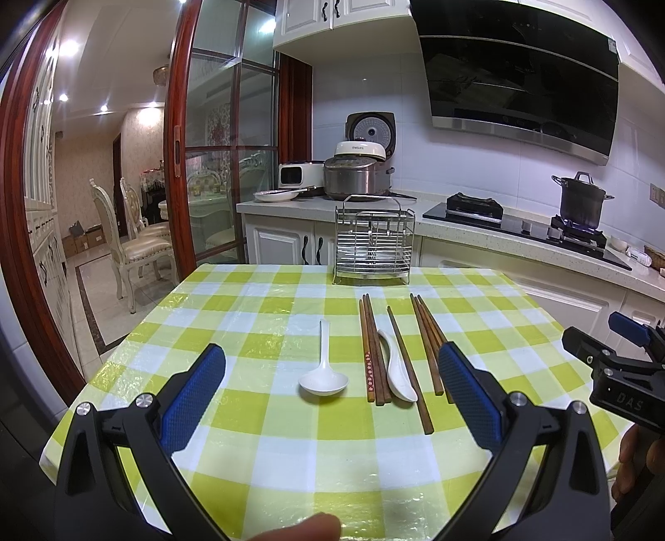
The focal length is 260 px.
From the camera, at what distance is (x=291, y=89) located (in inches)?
49.22

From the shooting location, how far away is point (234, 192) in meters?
1.20

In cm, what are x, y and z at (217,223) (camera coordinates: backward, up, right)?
(-116.4, 24.8, -56.5)

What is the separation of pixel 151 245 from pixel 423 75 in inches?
89.52

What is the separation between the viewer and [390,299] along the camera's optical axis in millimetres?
474

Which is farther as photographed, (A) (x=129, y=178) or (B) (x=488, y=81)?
(A) (x=129, y=178)

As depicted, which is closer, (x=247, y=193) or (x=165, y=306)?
(x=165, y=306)

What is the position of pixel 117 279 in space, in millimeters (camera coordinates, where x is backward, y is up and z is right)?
(-1728, -50, -1952)

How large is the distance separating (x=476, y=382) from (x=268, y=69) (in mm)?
1645

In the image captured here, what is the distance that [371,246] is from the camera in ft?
1.60

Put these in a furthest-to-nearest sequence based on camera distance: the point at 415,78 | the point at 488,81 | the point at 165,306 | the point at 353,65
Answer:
the point at 353,65, the point at 415,78, the point at 488,81, the point at 165,306

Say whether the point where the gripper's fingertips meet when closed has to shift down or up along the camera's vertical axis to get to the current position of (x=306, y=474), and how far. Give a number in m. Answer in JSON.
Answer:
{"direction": "down", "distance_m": 0.143}

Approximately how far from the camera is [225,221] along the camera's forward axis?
3.962 feet

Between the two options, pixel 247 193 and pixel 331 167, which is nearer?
pixel 331 167

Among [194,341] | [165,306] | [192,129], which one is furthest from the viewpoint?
[192,129]

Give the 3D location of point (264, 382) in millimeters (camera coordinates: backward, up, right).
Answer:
(-282, -130, -80)

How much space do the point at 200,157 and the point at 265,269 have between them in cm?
76.8

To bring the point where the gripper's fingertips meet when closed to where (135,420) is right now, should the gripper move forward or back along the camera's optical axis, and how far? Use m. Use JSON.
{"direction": "back", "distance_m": 0.079}

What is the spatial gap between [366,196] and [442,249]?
417mm

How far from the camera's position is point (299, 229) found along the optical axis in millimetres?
945

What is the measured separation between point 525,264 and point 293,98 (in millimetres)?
1490

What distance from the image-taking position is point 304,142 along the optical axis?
1.39m

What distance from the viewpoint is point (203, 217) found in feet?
3.54

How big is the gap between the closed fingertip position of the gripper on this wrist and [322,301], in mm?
335

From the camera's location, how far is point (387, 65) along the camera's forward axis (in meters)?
1.00

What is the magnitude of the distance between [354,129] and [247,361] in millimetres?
1245

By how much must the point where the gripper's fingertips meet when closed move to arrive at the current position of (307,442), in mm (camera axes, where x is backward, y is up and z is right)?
(-78, -128, -23)
